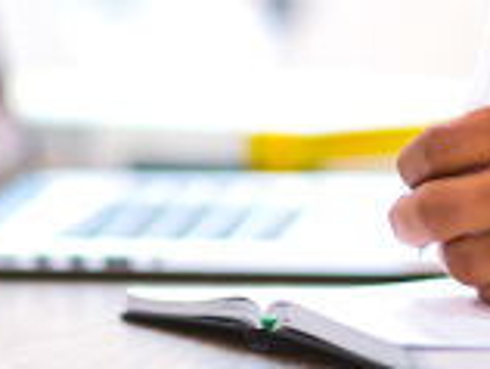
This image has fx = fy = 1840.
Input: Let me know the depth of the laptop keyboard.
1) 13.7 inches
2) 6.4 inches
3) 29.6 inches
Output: 3
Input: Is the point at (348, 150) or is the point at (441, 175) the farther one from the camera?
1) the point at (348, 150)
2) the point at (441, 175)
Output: 1
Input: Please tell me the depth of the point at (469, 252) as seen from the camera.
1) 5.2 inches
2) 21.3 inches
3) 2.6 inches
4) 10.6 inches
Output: 2
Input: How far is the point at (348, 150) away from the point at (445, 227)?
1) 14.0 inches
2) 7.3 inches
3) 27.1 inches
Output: 1
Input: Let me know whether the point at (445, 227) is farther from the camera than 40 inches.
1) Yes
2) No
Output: 2
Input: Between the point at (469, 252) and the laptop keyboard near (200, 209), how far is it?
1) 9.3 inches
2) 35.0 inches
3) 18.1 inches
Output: 1
